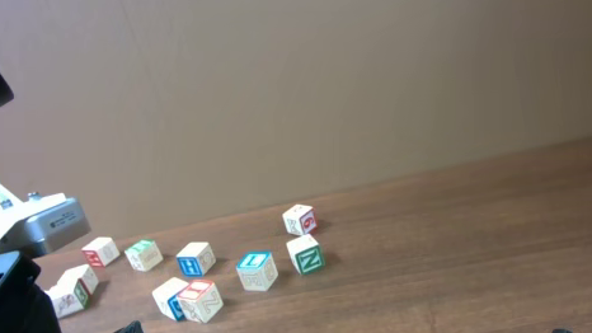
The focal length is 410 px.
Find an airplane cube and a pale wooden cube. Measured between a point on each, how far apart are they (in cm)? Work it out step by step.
Airplane cube: at (257, 272), depth ≈ 43.6 cm
Pale wooden cube: at (201, 300), depth ≈ 41.2 cm
Gap in the image plane ≈ 5.6 cm
Depth gap = 43.6 - 41.2 = 2.4 cm
Distance = √(gap in the image plane² + depth gap²) = √(5.6² + 2.4²) = 6.1 cm
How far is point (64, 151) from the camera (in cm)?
60.6
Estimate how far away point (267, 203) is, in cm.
65.5
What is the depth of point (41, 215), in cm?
22.1
